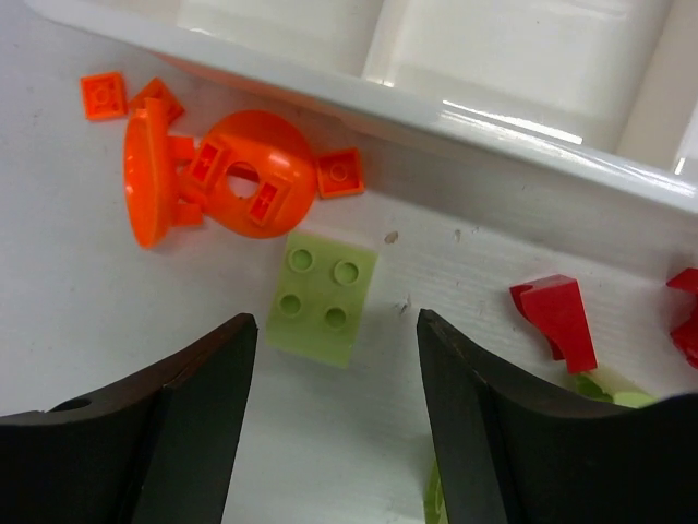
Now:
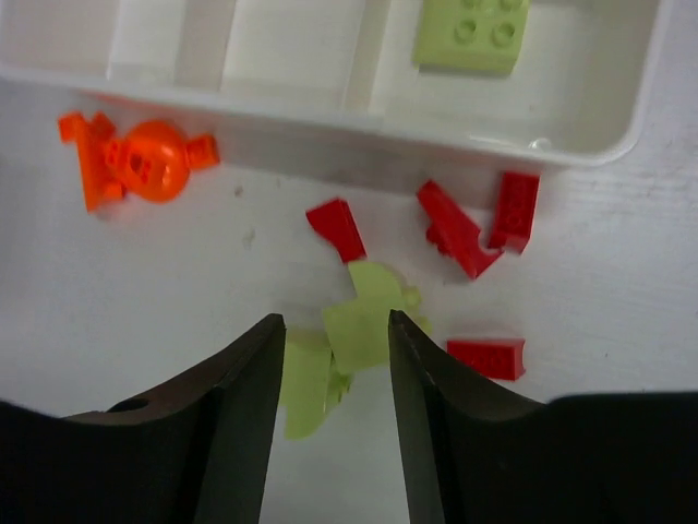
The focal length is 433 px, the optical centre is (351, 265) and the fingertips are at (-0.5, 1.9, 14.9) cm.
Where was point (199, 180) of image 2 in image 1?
[326, 212]
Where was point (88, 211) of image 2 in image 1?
[144, 240]
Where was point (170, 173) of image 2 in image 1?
[292, 199]
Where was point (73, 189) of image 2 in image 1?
[104, 197]
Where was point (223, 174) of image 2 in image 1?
[366, 207]
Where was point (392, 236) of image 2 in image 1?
[619, 333]
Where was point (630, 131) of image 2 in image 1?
out of view
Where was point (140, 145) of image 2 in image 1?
[250, 154]
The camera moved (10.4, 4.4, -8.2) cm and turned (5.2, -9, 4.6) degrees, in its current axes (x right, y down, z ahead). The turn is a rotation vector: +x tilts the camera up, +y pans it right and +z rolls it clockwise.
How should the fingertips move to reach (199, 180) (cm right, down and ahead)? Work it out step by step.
Match in image 1: (326, 212)
Lens distortion: small
With the camera's turn undone = (326, 212) rotated by (-5.2, 9, -4.6) degrees = (392, 251)
Disparity in x = 392 − 199 = 193 px
Pixels from centre = 392 − 351 = 41 px
Depth = (focal length × move right − pixels from centre × move ahead) / disparity = (433 × 10.4 − 41 × (-8.2)) / 193 = (4503.2 − (-336.2)) / 193 = 4839.4 / 193 = 25.1 cm
Right of the camera = (x − centre x) × depth / focal length = (199 − 351) × 25.1 / 433 = -8.8 cm
Down from the camera = (y − centre y) × depth / focal length = (180 − 265) × 25.1 / 433 = -4.9 cm
From the fingertips = (right, down, depth) − fingertips = (-8.8, -4.9, 25.1) − (-0.5, 1.9, 14.9) = (-8.3, -6.8, 10.2) cm
Between the fingers? no
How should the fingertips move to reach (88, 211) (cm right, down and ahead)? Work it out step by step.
Match in image 1: (144, 240)
Lens distortion: small
With the camera's turn undone = (144, 240) rotated by (-5.2, 9, -4.6) degrees = (223, 293)
Disparity in x = 223 − 88 = 135 px
Pixels from centre = 223 − 351 = -128 px
Depth = (focal length × move right − pixels from centre × move ahead) / disparity = (433 × 10.4 − (-128) × (-8.2)) / 135 = (4503.2 − 1049.6) / 135 = 3453.6 / 135 = 25.6 cm
Right of the camera ≈ -15.7 cm
Down from the camera ≈ -3.2 cm
From the fingertips = (right, down, depth) − fingertips = (-15.7, -3.2, 25.6) − (-0.5, 1.9, 14.9) = (-15.2, -5.1, 10.7) cm
Between the fingers? no
